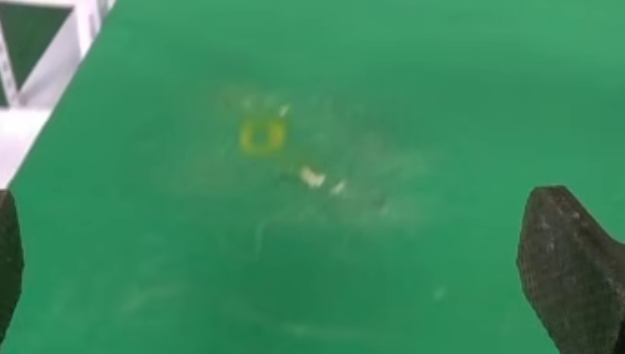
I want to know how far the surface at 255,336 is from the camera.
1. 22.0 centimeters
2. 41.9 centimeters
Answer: 2
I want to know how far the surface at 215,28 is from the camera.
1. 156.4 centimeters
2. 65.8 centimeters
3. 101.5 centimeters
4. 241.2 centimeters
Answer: 2
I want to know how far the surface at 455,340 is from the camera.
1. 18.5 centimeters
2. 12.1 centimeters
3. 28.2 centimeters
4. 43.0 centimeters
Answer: 4
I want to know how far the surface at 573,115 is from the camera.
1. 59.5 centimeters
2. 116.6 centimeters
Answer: 1
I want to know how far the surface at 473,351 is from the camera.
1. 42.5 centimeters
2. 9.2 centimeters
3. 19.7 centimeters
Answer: 1
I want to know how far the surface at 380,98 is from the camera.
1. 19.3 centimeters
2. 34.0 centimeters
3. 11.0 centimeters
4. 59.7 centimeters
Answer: 4
